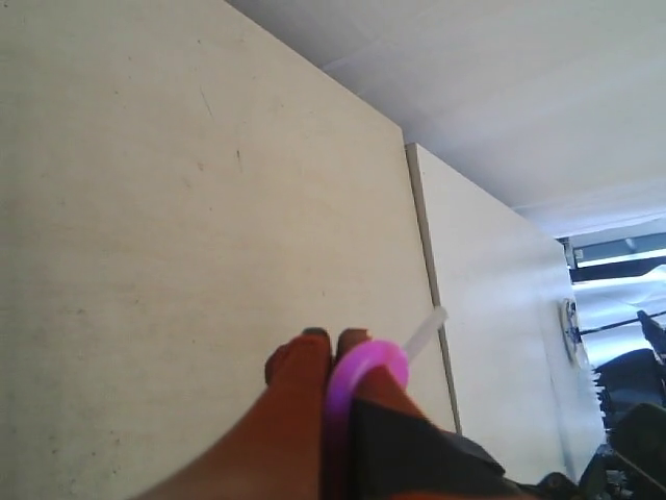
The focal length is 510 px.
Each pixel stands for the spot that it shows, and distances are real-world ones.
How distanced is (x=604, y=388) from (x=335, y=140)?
5.862 ft

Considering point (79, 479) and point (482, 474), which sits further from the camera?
point (79, 479)

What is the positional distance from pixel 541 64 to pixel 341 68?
0.35m

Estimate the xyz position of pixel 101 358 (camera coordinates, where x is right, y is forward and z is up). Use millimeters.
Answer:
(-153, 345, -88)

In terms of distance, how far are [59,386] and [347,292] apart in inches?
14.63

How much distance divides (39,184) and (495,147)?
1.03 metres

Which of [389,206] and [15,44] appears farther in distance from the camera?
[389,206]

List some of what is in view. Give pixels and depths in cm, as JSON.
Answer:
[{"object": "thin flexible stick", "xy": [361, 367], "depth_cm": 9.5}]

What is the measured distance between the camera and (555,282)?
1.68 metres

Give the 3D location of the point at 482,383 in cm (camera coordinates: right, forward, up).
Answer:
(26.3, 90.1, -27.3)

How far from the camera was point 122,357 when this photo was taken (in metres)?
0.36

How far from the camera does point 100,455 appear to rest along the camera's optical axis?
33.0cm

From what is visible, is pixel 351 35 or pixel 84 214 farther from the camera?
pixel 351 35

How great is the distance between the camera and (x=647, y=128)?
1.15m

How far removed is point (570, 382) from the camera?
1503mm

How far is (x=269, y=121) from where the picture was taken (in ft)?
1.91

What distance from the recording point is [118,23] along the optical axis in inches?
16.78

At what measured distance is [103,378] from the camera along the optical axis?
1.127ft
